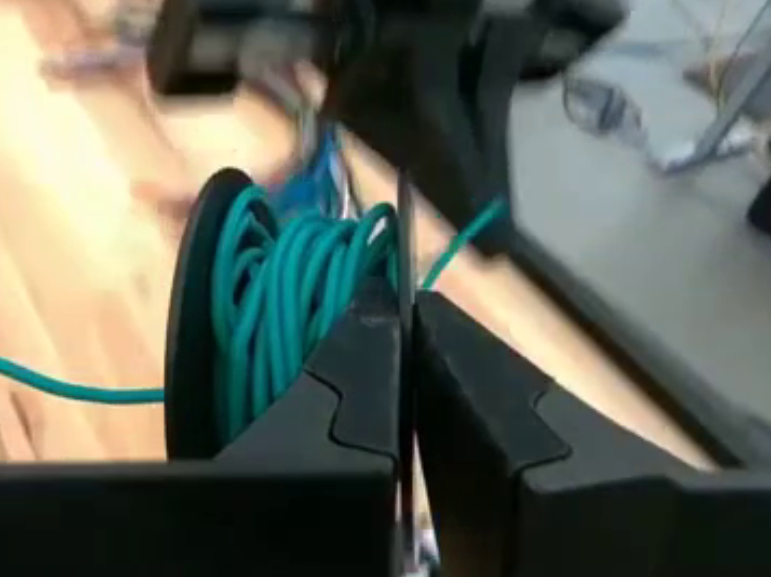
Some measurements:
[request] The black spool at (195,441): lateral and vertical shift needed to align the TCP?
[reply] left by 3 centimeters and down by 2 centimeters
